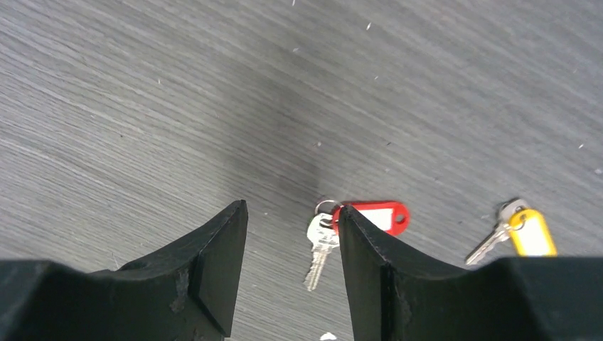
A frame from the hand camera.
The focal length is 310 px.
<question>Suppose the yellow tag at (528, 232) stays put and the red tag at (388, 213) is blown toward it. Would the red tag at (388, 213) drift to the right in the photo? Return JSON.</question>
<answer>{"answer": "yes"}</answer>
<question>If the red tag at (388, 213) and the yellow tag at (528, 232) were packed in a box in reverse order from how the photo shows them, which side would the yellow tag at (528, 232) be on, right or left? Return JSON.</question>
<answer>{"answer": "left"}</answer>
